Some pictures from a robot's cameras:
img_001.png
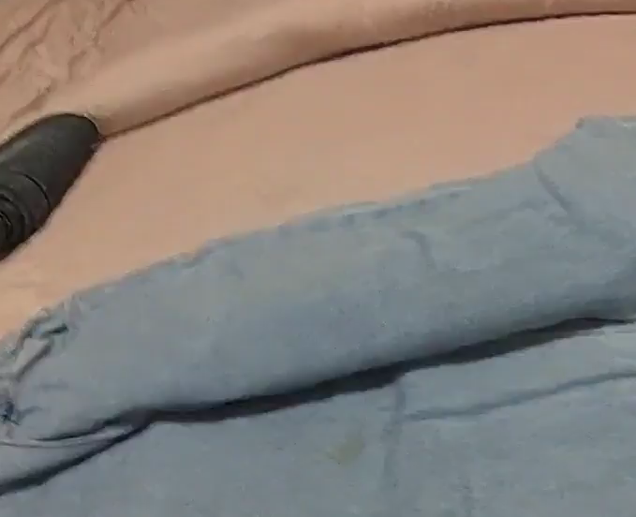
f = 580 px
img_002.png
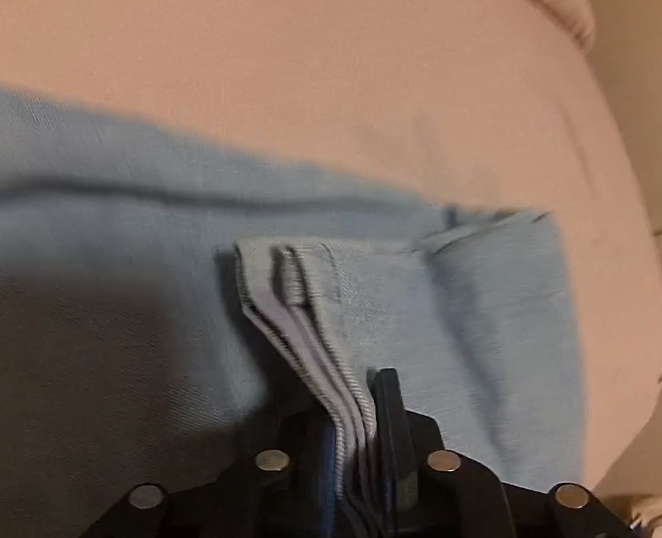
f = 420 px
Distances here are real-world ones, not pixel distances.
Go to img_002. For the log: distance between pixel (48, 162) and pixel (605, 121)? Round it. 60 cm
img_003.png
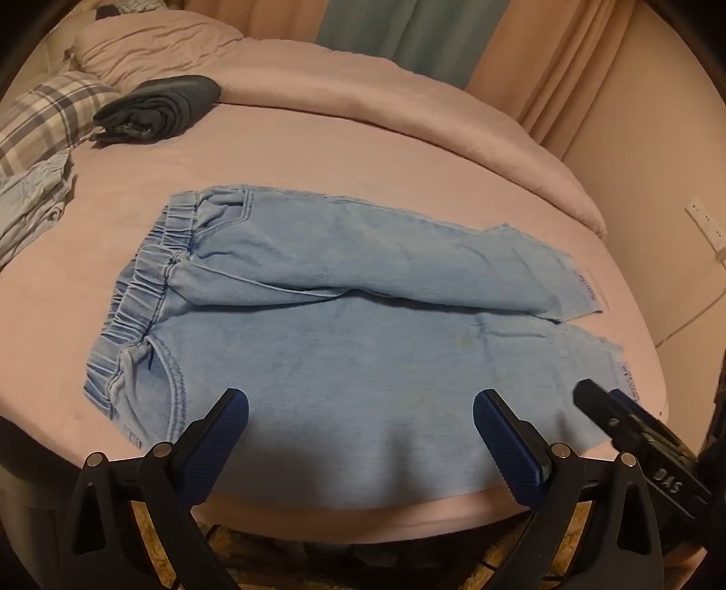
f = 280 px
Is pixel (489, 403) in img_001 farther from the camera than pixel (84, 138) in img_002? Yep
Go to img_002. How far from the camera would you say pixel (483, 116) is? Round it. 23 cm
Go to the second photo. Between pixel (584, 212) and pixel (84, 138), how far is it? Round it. 34 cm
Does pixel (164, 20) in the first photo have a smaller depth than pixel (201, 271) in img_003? Nope
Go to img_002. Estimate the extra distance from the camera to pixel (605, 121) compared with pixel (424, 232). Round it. 28 cm
